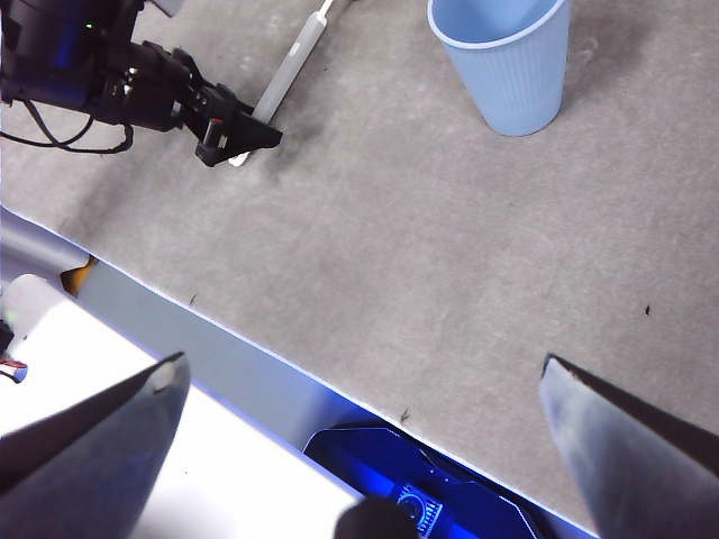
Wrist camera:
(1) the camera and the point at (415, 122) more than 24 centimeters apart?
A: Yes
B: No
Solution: A
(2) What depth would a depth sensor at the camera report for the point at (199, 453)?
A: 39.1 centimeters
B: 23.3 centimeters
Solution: A
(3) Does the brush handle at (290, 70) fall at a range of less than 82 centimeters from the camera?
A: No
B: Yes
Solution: B
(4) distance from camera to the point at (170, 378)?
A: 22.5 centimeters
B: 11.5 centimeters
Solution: B
